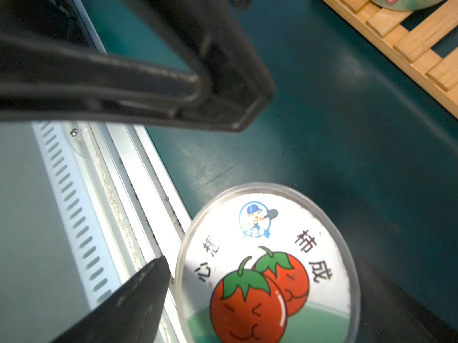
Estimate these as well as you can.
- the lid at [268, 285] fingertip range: 13 mm
